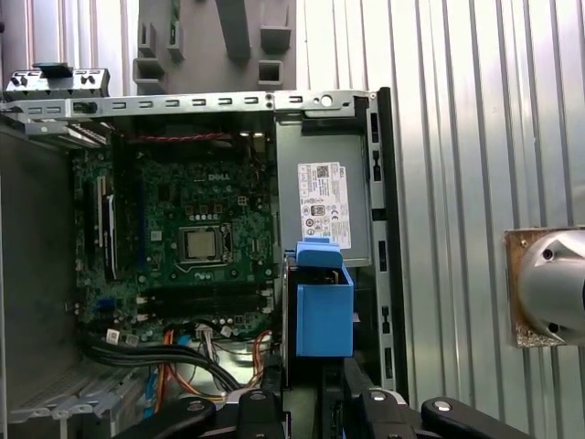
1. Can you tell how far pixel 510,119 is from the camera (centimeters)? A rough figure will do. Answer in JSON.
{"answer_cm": 50}
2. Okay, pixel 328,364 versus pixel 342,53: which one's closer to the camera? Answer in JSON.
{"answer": "pixel 328,364"}
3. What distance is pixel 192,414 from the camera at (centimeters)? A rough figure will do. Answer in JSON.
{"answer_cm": 10}
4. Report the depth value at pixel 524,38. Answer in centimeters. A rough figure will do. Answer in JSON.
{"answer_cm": 50}
